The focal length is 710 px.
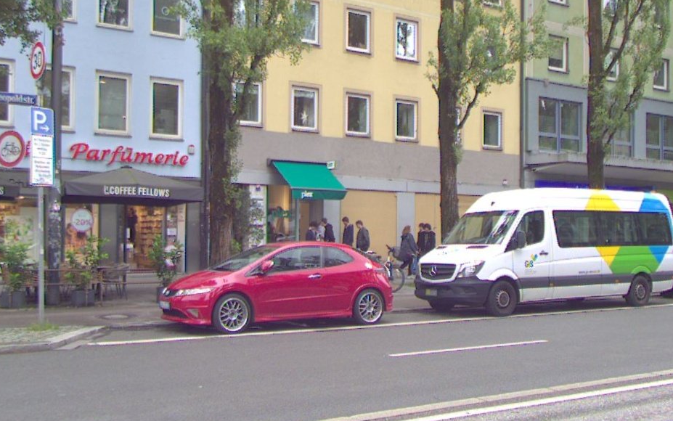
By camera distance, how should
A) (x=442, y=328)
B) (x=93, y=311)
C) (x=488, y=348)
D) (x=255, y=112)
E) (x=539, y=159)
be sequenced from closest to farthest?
(x=488, y=348) < (x=442, y=328) < (x=93, y=311) < (x=255, y=112) < (x=539, y=159)

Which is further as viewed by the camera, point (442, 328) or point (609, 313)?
point (609, 313)

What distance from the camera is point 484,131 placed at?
99.1 feet

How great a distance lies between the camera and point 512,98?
3063cm

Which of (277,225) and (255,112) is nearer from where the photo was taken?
(255,112)

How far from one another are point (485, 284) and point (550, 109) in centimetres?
1968

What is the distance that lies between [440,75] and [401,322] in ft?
34.7

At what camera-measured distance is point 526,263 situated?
14.7m

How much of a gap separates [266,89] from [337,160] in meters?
3.62

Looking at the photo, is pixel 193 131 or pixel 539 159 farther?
pixel 539 159

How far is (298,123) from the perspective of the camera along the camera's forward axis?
82.6ft

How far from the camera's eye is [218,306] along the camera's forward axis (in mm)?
11210

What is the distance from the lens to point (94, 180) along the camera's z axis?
49.7ft

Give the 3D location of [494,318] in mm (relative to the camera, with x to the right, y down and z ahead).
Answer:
(2867, 1884, 13094)

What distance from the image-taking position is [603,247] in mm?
16019

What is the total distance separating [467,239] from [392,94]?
13.5 m

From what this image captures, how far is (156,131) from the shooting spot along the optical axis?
22401 mm

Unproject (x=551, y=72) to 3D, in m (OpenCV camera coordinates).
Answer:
(9.45, -5.84, 31.97)

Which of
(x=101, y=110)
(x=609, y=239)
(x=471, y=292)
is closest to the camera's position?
(x=471, y=292)

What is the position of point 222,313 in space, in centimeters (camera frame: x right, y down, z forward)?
(-181, 157, 1121)

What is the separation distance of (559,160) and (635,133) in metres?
6.86

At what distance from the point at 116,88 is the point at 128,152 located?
6.33ft

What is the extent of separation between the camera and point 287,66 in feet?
81.7
